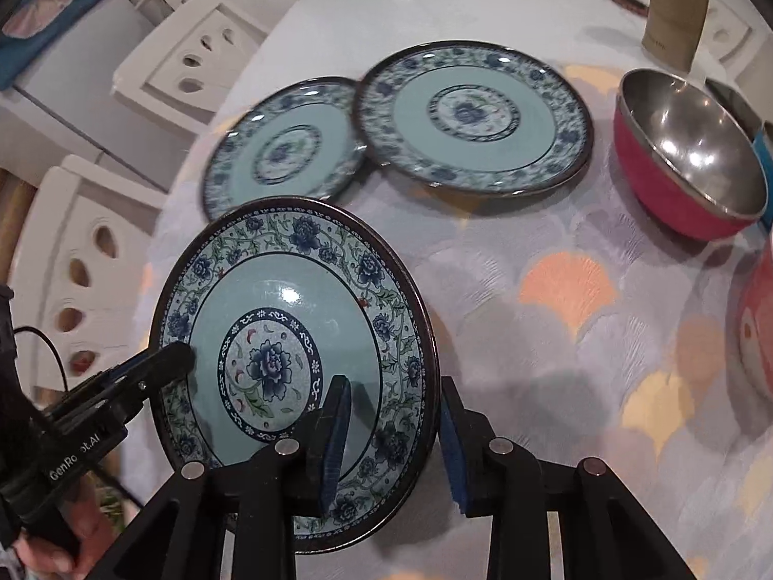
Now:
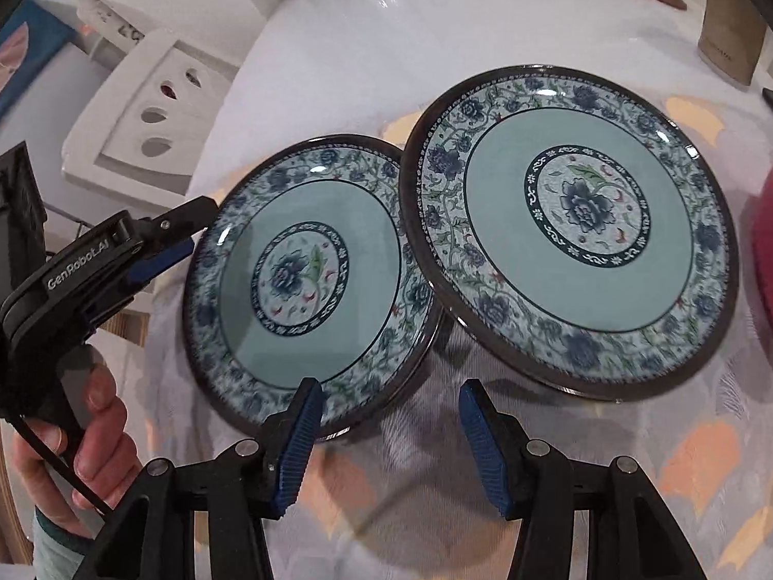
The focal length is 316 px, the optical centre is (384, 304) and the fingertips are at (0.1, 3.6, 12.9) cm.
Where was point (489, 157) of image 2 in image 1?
[413, 88]
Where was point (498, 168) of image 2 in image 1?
[416, 93]
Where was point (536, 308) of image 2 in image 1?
[420, 153]
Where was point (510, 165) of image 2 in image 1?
[425, 92]
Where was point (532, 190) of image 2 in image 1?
[434, 104]
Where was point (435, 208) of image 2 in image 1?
[371, 108]
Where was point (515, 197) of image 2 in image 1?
[423, 107]
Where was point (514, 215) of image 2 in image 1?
[418, 115]
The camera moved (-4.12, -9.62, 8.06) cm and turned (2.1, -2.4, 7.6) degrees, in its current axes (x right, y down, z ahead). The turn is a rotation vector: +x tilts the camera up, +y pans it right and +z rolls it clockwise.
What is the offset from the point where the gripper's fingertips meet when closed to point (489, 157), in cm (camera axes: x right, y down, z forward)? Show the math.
Match in image 1: (413, 88)
Lens distortion: too large to triangulate
Depth ≈ 13.4 cm
Right of the camera ≈ 5.0 cm
Down from the camera ≈ -7.1 cm
Offset = (right, down, depth) − fingertips = (5.0, -7.1, 13.4) − (0.1, 3.6, 12.9) = (4.9, -10.7, 0.5) cm
Between the fingers? no
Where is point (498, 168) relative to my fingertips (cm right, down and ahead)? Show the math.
Match in image 1: (416, 93)
Lens distortion: too large to triangulate
Depth ≈ 13.3 cm
Right of the camera ≈ 5.4 cm
Down from the camera ≈ -6.5 cm
Offset = (right, down, depth) − fingertips = (5.4, -6.5, 13.3) − (0.1, 3.6, 12.9) = (5.3, -10.1, 0.4) cm
Between the fingers? no
